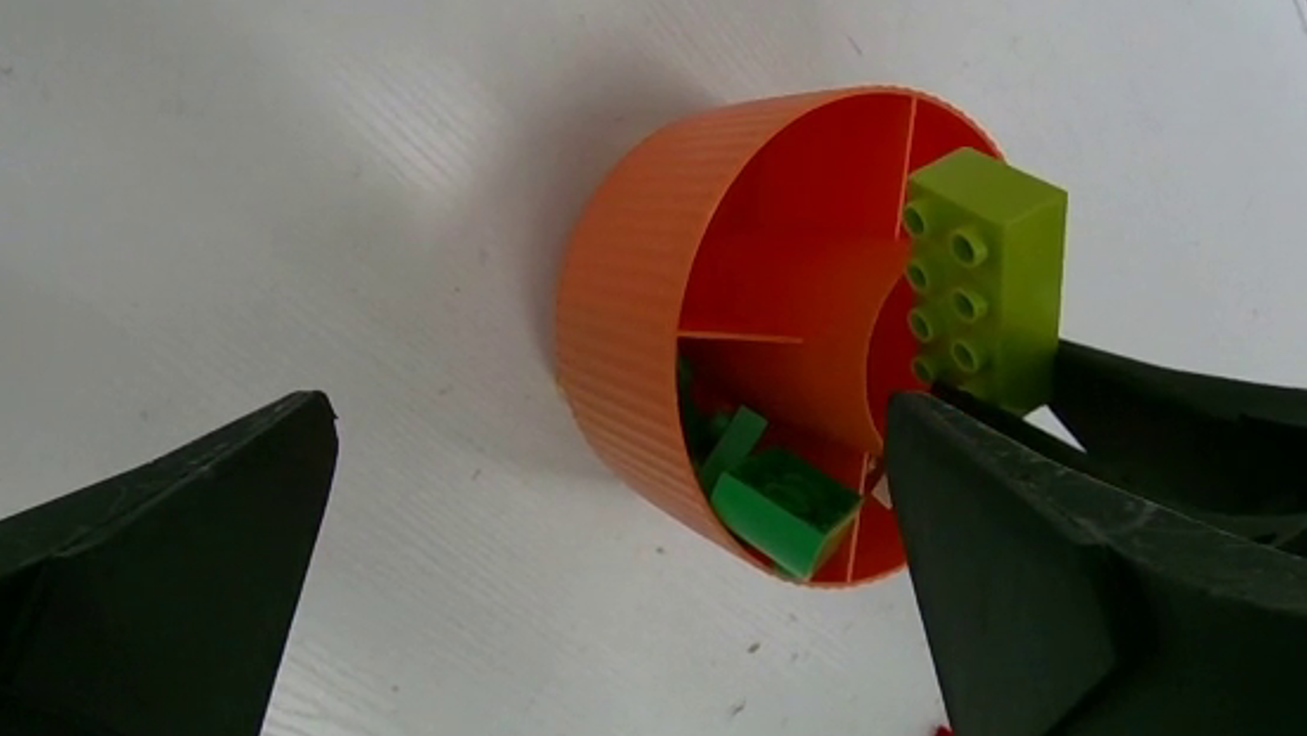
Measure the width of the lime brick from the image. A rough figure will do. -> 4 centimetres.
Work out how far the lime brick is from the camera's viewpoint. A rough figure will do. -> 21 centimetres.
